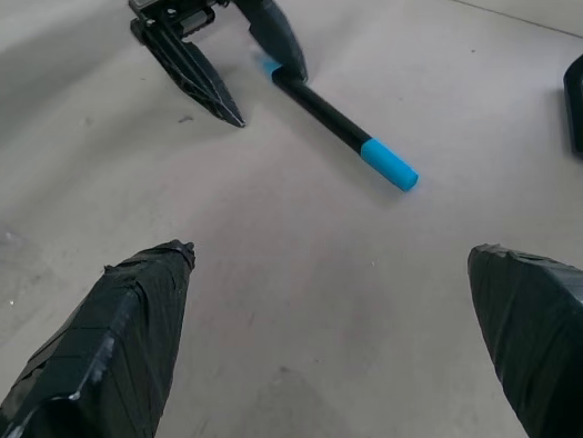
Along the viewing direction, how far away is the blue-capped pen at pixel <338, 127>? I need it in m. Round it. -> around 0.22 m
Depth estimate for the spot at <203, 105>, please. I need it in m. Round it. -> around 0.24 m
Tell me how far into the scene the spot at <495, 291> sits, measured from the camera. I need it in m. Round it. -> around 0.09 m
